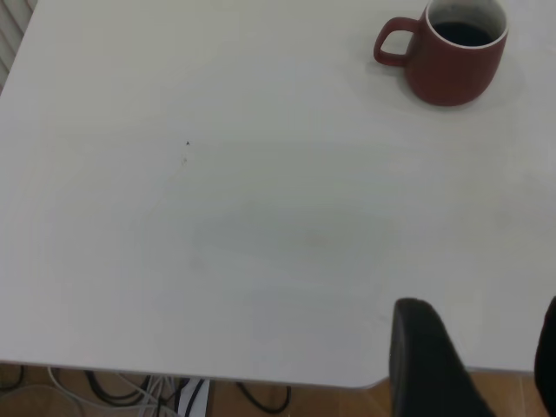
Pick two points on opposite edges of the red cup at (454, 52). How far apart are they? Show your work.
Physical span ≈ 13.7 cm
Edge pixels: (373, 52), (502, 52)
Span in the image = 502 - 373 = 129 px
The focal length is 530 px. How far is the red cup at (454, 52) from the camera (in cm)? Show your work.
Distance from the camera = focal length · physical span / span in the image = 530 · 13.7 / 129 = 56.3 cm
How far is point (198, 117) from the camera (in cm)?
59.7
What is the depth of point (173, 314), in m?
0.494
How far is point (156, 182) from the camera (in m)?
0.560
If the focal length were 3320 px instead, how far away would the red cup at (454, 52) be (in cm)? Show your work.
Distance from the camera = focal length · physical span / span in the image = 3320 · 13.7 / 129 = 352.6 cm
